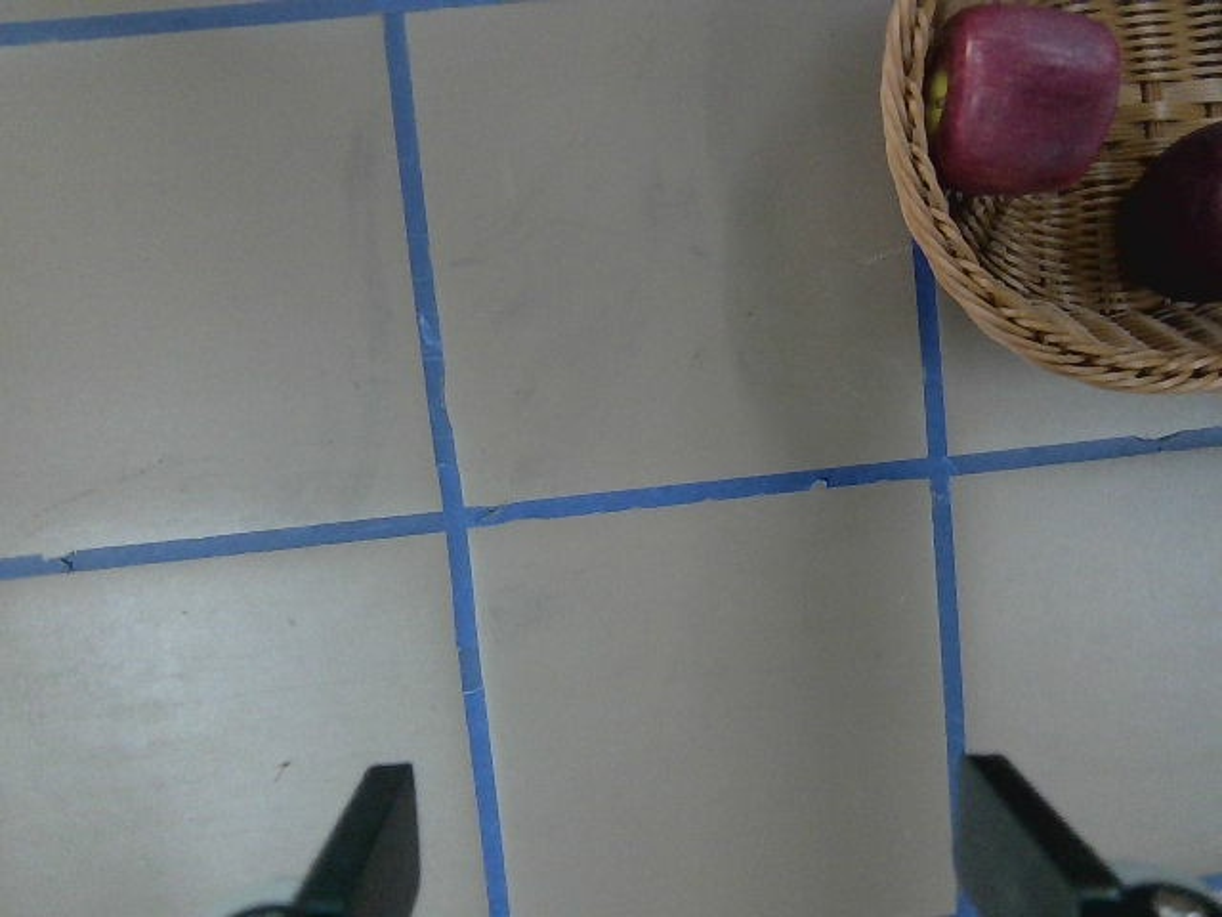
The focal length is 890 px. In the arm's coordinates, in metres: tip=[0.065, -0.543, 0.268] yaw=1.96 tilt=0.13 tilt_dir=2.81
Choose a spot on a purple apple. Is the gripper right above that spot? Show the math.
Purple apple: at (1024, 77)
Spot straight below the gripper: (595, 571)
Error right in the image ~ 0.165 m
Error up in the image ~ 0.199 m
Image right, in the arm's axes = (cos(yaw), sin(yaw)) = (cos(1.96), sin(1.96)) = (-0.379, 0.925)
Image up, in the arm's axes = (-sin(yaw), cos(yaw)) = (-0.925, -0.379)
Move = error right * image right + error up * image up = 0.165 * (-0.379, 0.925) + 0.199 * (-0.925, -0.379) = (-0.247, 0.077) m
Goal = tip + move = (0.065, -0.543) + (-0.247, 0.077) = (-0.182, -0.466) m
Length of the move = sqrt((-0.247)**2 + 0.077**2) = 0.259 m
Lined up (within 0.02 m)? 0.259 >= 0.02, so no
